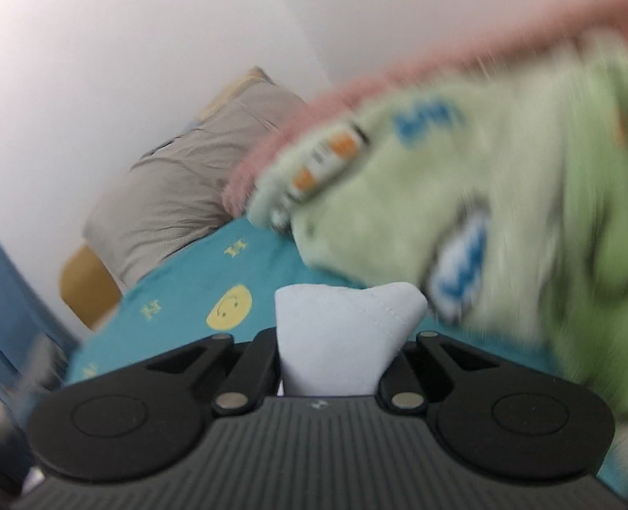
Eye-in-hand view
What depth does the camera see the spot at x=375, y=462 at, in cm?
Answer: 4.2 cm
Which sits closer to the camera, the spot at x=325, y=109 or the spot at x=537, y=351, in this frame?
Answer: the spot at x=537, y=351
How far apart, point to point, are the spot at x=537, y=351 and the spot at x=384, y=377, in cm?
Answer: 13.5 cm
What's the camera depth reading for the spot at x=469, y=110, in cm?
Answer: 19.8 cm
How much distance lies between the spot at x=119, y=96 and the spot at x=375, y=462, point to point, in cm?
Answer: 98.7 cm
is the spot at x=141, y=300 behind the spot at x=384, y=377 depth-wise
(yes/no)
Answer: yes
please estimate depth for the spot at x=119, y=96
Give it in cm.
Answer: 66.1 cm
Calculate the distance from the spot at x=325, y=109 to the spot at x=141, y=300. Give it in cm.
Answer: 47.0 cm
